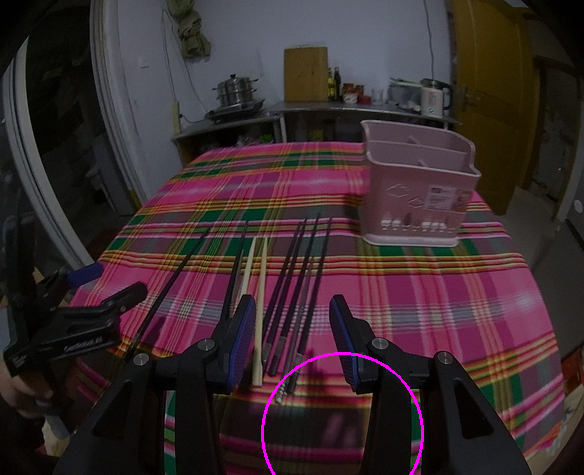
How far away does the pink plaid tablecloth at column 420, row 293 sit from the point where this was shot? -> Roughly 21.6 centimetres from the viewpoint.
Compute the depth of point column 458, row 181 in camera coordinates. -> Approximately 19.9 centimetres.
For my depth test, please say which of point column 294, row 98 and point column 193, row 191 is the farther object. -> Point column 294, row 98 lies farther out.
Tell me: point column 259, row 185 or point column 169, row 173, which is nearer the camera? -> Point column 259, row 185 is nearer the lens.
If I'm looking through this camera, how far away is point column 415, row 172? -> The camera is 20.7 centimetres from point column 415, row 172.
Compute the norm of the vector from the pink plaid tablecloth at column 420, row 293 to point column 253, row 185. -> Best guess: 35.5 centimetres.
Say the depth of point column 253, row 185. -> Around 43.6 centimetres.
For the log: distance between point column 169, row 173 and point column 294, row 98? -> The distance is about 103.5 centimetres.
